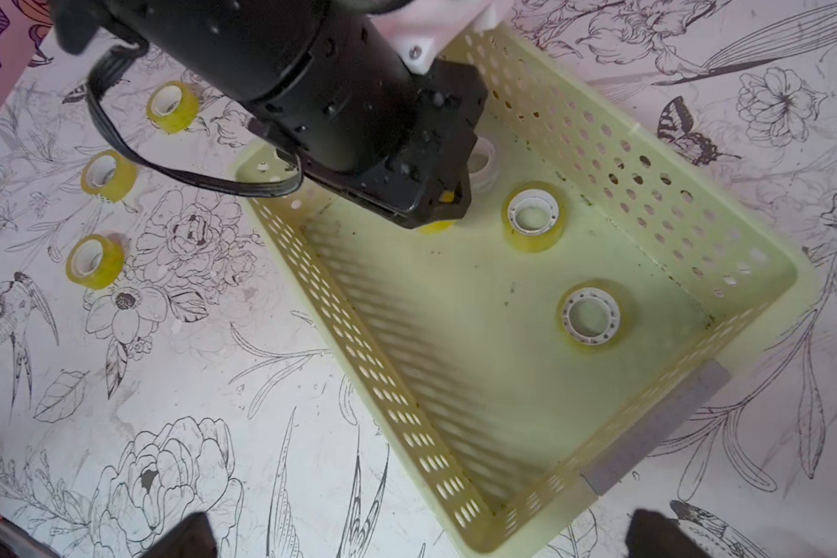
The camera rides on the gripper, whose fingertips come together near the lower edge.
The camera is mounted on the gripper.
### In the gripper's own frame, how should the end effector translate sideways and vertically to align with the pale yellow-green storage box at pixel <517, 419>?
right by 6.1 cm; down by 11.1 cm

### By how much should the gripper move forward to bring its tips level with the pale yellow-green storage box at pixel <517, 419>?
approximately 16.2 cm

